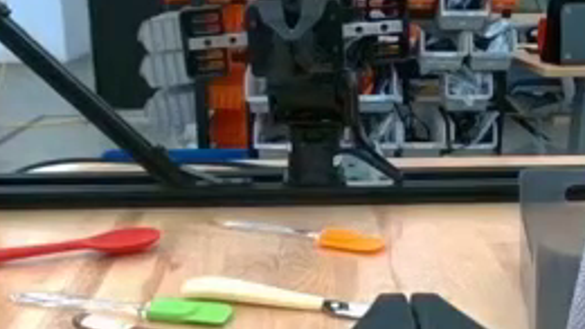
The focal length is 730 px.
**Question:** Verify: point (219, 201) has smaller depth from the camera than point (509, 1). (Y/N)
**Answer:** Y

**Question:** Report the depth value at point (552, 37). Write numbers in words.
**Answer:** two hundred twenty-eight centimetres

**Question:** If I'm looking through this camera, how far away is point (583, 10)? Write numbers in words.
**Answer:** two hundred twenty-one centimetres

**Question:** Am I right that point (295, 271) is closer to the camera than point (487, 32), or not? (Y/N)
**Answer:** Y

**Question:** In three-dimensional space, how far apart are point (219, 201) and point (583, 10)? Write numbers in words.
**Answer:** one hundred eighty-one centimetres

**Question:** How far is point (437, 82) from where the picture was taken? Write numbers in words.
**Answer:** two hundred thirty-nine centimetres

